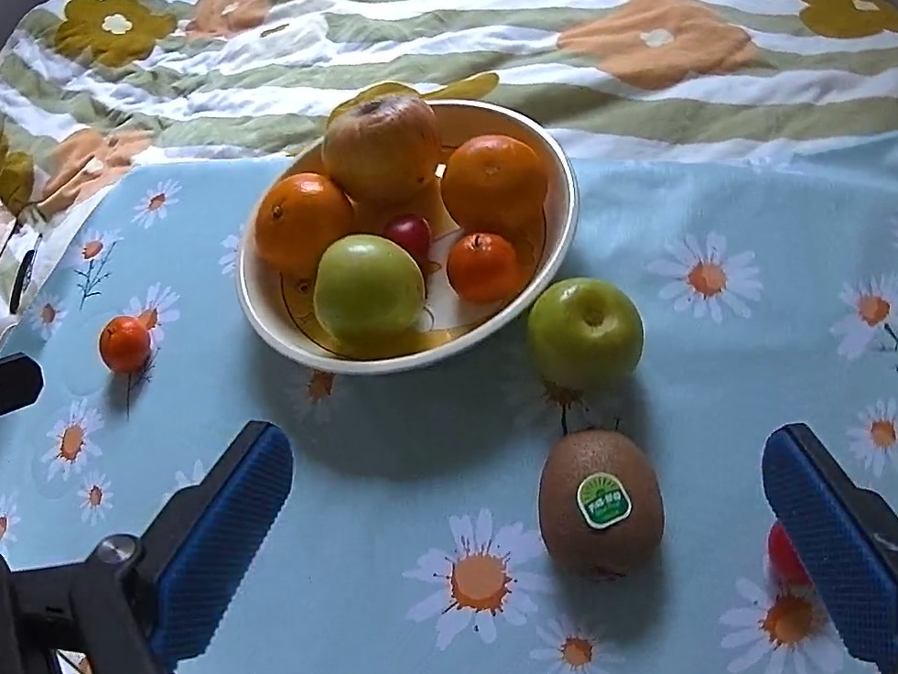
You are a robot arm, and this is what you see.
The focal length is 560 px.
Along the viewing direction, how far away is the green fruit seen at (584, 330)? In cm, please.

Looking through the camera, the green fruit seen at (584, 330) is about 23.1 centimeters away.

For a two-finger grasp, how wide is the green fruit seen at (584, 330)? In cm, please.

To grasp the green fruit seen at (584, 330), the gripper must open about 5.0 centimeters.

